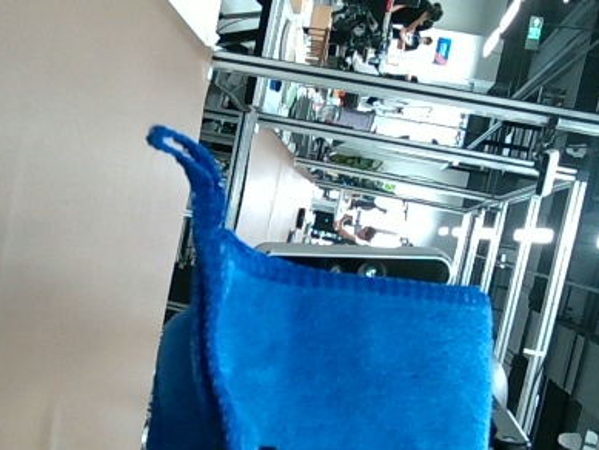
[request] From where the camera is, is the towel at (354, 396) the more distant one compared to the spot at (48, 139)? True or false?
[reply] False.
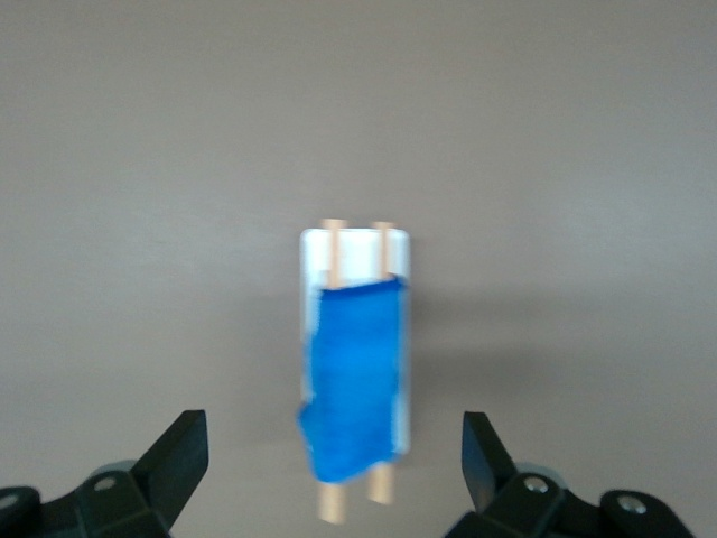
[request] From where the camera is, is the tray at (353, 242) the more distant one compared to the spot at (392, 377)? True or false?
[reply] True.
